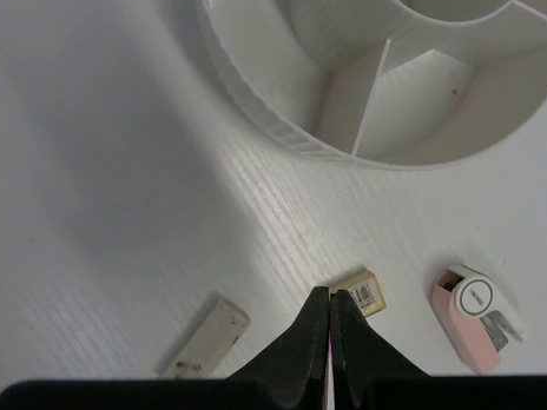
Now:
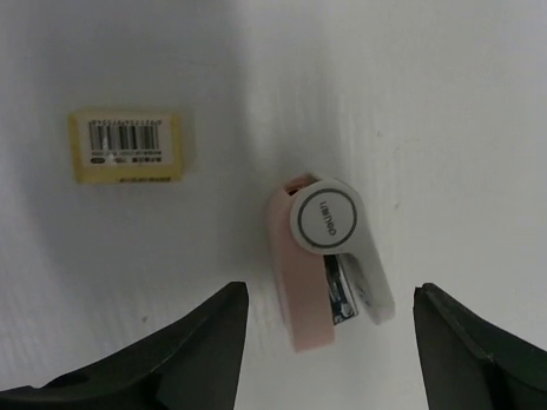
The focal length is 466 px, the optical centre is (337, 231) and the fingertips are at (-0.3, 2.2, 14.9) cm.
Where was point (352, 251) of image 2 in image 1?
[494, 308]
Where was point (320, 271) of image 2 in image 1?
[480, 327]
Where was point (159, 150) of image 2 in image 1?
[372, 296]
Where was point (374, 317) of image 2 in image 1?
[518, 338]
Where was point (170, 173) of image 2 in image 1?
[381, 306]
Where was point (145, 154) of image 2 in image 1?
[366, 302]
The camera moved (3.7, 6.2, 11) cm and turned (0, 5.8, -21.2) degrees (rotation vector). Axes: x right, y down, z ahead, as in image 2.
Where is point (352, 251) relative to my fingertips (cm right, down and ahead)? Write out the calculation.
In image 1: (494, 308)
Lens distortion: small
Corrected for the turn = (494, 308) rotated by (0, -5.8, 21.2) degrees = (407, 348)
Disparity in y = 348 − 251 = 97 px
Pixels from centre = 348 − 231 = 117 px
Depth = (focal length × move down − pixels from centre × move ahead) / disparity = (466 × 6.2 − 117 × 11) / 97 = (2889.2 − 1287) / 97 = 1602.2 / 97 = 16.5 cm
Right of the camera = (x − centre x) × depth / focal length = (352 − 337) × 16.5 / 466 = 0.5 cm
Down from the camera = (y − centre y) × depth / focal length = (251 − 231) × 16.5 / 466 = 0.7 cm
Offset = (right, down, depth) − fingertips = (0.5, 0.7, 16.5) − (-0.3, 2.2, 14.9) = (0.8, -1.5, 1.6) cm
Would the fingertips close on that exact spot? no
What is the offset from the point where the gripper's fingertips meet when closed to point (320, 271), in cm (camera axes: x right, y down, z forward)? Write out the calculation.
In image 1: (480, 327)
Lens distortion: small
Corrected for the turn = (480, 327) rotated by (0, -5.8, 21.2) degrees = (388, 361)
Disparity in y = 361 − 271 = 90 px
Pixels from centre = 361 − 231 = 130 px
Depth = (focal length × move down − pixels from centre × move ahead) / disparity = (466 × 6.2 − 130 × 11) / 90 = (2889.2 − 1430) / 90 = 1459.2 / 90 = 16.2 cm
Right of the camera = (x − centre x) × depth / focal length = (320 − 337) × 16.2 / 466 = -0.6 cm
Down from the camera = (y − centre y) × depth / focal length = (271 − 231) × 16.2 / 466 = 1.4 cm
Offset = (right, down, depth) − fingertips = (-0.6, 1.4, 16.2) − (-0.3, 2.2, 14.9) = (-0.3, -0.8, 1.3) cm
Would the fingertips close on that exact spot? maybe
